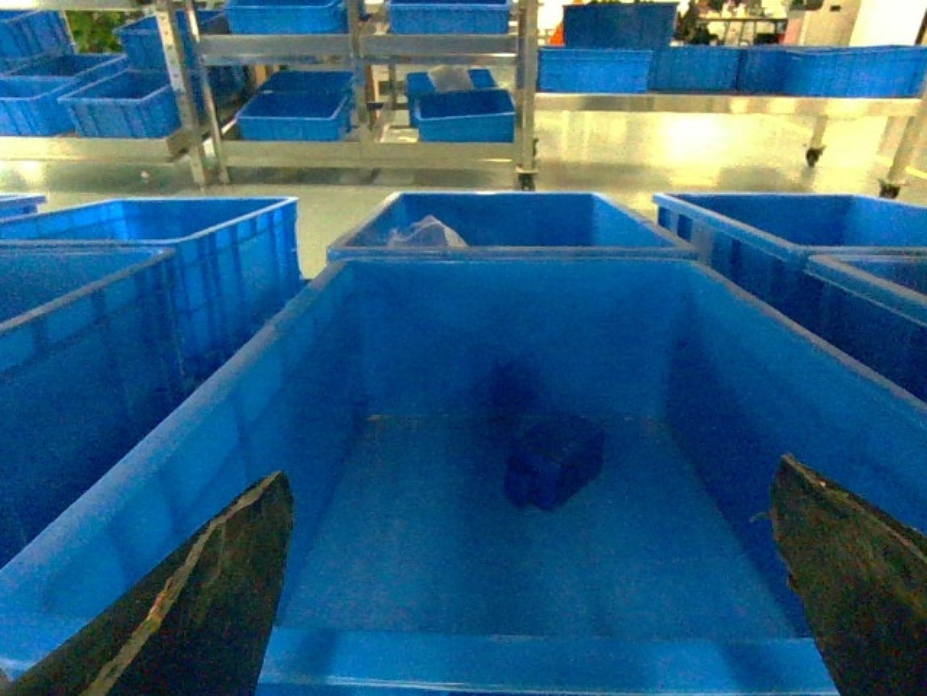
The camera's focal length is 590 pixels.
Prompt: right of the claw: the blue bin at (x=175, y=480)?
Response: No.

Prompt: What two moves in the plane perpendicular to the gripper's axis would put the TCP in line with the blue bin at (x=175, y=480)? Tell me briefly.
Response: You'd move 12.5 centimeters to the left and 8.5 centimeters down.

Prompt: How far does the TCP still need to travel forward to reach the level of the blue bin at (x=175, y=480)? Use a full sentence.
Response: The forward distance from the fingertips along the tool axis to the blue bin at (x=175, y=480) is 9.8 centimeters.

